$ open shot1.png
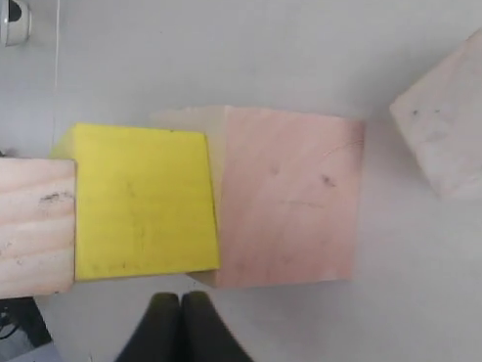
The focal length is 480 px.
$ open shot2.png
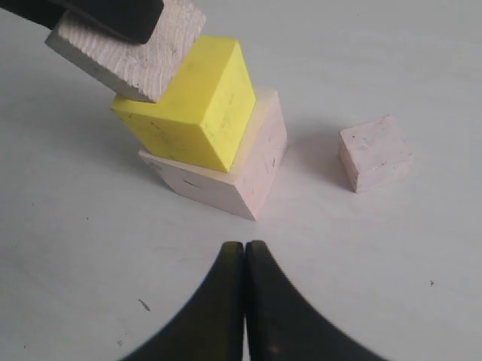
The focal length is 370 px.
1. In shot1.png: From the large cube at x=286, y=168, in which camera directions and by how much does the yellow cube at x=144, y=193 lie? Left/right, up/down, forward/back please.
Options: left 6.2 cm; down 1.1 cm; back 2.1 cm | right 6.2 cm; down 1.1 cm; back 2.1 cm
left 6.2 cm; down 1.1 cm; back 2.1 cm
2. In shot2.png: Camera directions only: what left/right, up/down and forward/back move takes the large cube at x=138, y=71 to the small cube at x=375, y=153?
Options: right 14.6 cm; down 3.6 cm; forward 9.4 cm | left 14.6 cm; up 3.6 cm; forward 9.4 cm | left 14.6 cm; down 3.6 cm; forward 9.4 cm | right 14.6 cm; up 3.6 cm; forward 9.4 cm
right 14.6 cm; down 3.6 cm; forward 9.4 cm
